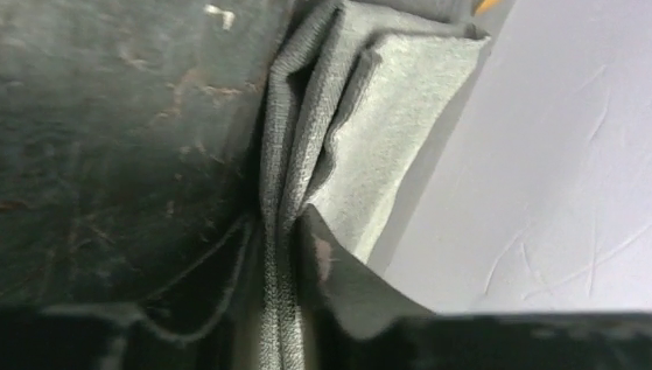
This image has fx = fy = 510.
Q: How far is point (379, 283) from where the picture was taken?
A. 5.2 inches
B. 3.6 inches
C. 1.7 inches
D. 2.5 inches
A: B
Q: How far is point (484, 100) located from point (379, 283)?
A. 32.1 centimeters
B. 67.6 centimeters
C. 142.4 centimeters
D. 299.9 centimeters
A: B
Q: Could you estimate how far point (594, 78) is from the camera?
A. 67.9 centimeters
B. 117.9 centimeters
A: A
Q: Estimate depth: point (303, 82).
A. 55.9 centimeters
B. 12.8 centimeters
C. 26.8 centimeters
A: B
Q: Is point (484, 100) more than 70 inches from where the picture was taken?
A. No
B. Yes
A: A
